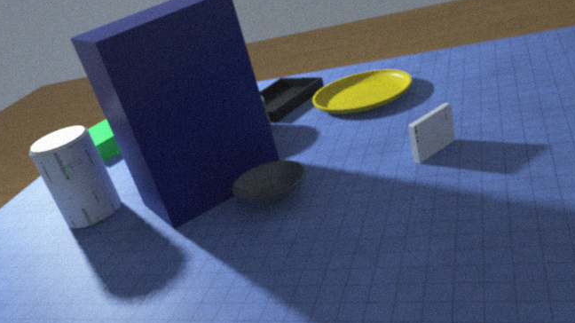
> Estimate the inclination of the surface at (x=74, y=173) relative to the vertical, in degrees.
0
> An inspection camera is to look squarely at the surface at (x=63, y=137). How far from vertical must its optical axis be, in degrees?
0
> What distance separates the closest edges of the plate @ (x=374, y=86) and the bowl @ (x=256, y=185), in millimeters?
156
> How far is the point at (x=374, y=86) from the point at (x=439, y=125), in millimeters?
246
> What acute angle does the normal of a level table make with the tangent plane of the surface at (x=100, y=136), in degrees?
90
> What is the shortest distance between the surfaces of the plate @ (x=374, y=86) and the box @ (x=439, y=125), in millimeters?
137
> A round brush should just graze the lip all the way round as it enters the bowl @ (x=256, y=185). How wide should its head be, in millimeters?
80
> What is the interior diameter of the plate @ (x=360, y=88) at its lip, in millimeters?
137
